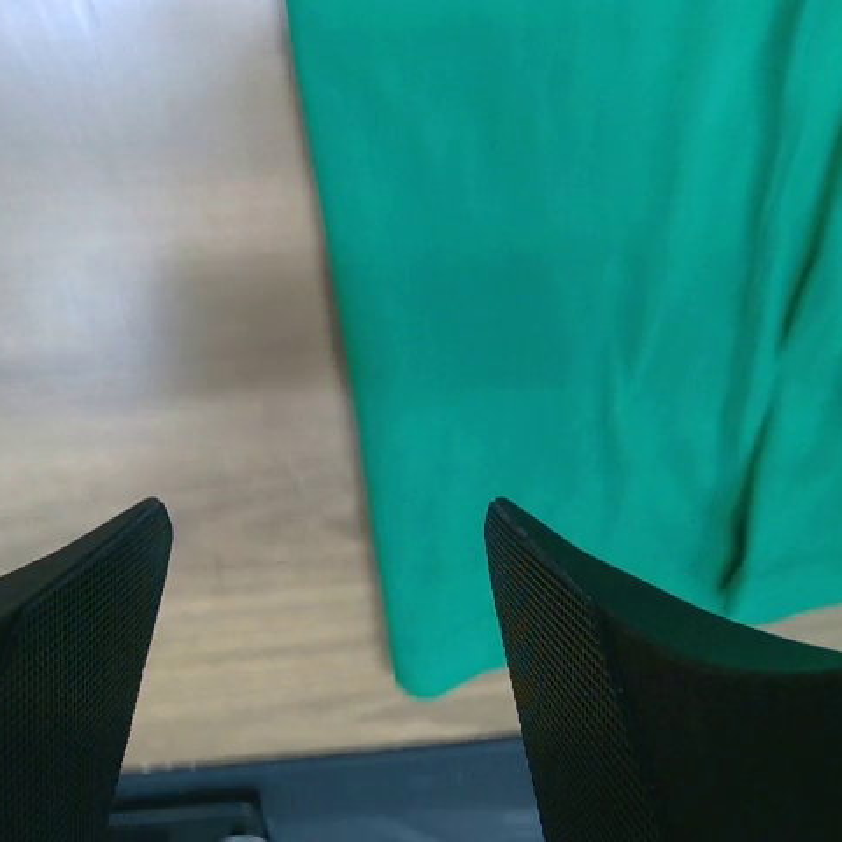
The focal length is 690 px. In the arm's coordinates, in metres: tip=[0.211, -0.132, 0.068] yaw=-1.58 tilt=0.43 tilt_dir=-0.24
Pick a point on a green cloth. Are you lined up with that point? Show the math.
Green cloth: at (618, 218)
Going straight down, the gripper lands at: (309, 408)
Error right in the image ≈ 0.084 m
Error up in the image ≈ 0.052 m
Image right, in the arm's axes = (cos(yaw), sin(yaw)) = (cos(-1.58), sin(-1.58)) = (-0.009, -1.000)
Image up, in the arm's axes = (-sin(yaw), cos(yaw)) = (1.000, -0.009)
Move = error right × image right + error up × image up = 0.084 × (-0.009, -1.000) + 0.052 × (1.000, -0.009) = (0.051, -0.084) m
Goal = tip + move = (0.211, -0.132) + (0.051, -0.084) = (0.262, -0.216) m
Length of the move = √(0.051² + (-0.084)²) = 0.098 m
Lined up (within 0.02 m)? 0.098 ≥ 0.02, so no
